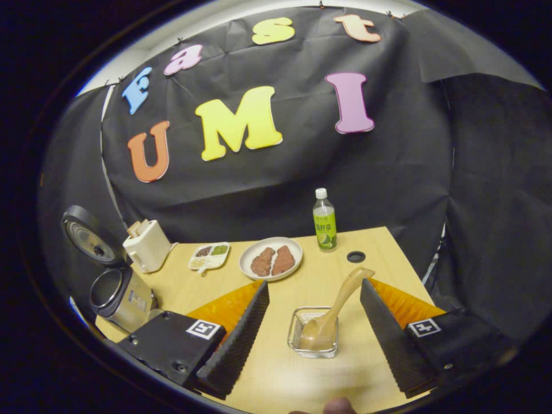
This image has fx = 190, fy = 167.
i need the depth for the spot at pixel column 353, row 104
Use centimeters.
57.4 centimeters or so.
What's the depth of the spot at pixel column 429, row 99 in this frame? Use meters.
0.447 meters, roughly.
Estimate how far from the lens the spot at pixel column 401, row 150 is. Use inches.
Looks like 23.3 inches.
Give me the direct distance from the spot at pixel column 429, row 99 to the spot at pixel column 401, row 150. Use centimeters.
Best guess: 33.9 centimeters.
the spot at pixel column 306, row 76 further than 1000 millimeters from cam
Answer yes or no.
No.
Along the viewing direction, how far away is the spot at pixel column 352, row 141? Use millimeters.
Somewhere near 634 millimeters.
